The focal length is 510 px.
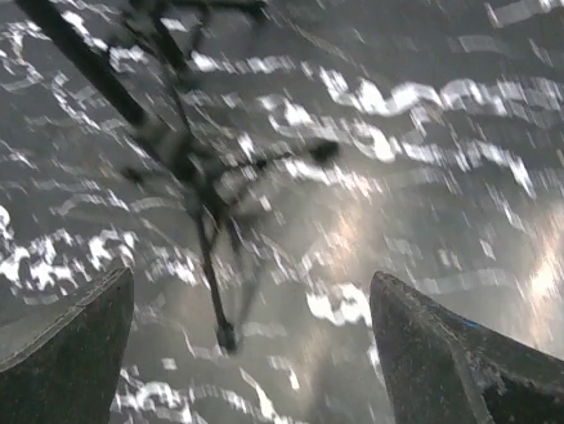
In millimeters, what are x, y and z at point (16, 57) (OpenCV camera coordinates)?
(-276, -160, 509)

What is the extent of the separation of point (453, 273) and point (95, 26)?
0.41m

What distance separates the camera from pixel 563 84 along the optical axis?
390 millimetres

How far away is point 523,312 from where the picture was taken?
341 mm

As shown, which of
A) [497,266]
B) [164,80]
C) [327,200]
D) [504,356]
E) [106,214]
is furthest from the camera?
[164,80]

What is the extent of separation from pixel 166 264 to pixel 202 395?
0.10 metres

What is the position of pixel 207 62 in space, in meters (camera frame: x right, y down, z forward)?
(-0.068, -0.136, 0.459)

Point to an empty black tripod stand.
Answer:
(192, 154)

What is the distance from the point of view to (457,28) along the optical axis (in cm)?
42.3

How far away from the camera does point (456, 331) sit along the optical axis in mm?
96

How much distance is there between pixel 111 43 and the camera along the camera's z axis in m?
0.47

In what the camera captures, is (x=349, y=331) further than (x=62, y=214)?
No

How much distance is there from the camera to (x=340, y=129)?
1.350 ft

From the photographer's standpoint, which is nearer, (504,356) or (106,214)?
(504,356)

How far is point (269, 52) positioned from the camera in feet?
1.48

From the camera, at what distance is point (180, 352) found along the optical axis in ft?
1.23

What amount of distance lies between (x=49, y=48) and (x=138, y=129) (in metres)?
0.32

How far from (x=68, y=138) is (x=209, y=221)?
0.17 m
